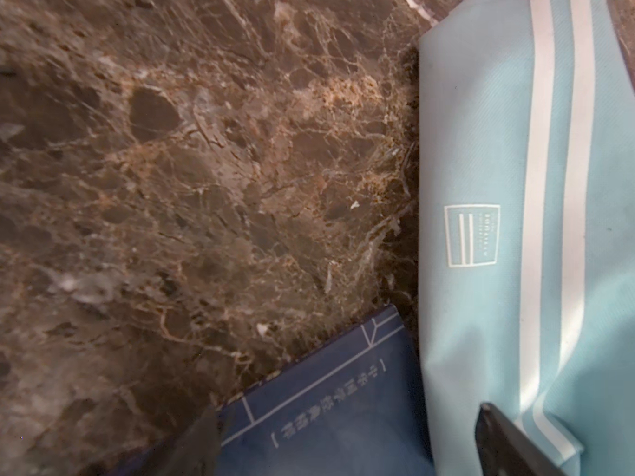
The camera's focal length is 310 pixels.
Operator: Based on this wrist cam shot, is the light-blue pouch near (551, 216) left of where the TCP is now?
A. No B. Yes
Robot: A
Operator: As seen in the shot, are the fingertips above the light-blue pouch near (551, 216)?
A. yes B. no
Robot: B
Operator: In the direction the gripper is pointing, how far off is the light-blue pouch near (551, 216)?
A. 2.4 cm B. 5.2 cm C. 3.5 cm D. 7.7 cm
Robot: B
